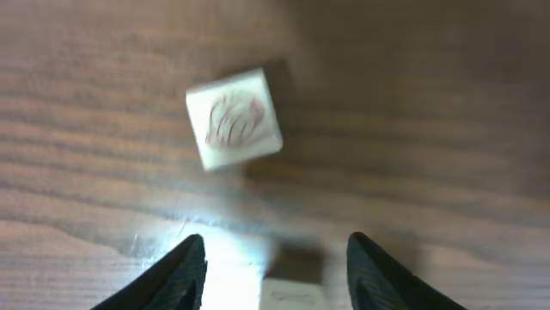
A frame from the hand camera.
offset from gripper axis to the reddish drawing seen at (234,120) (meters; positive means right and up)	-0.014, 0.039
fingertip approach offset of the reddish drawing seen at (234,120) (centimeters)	2.8
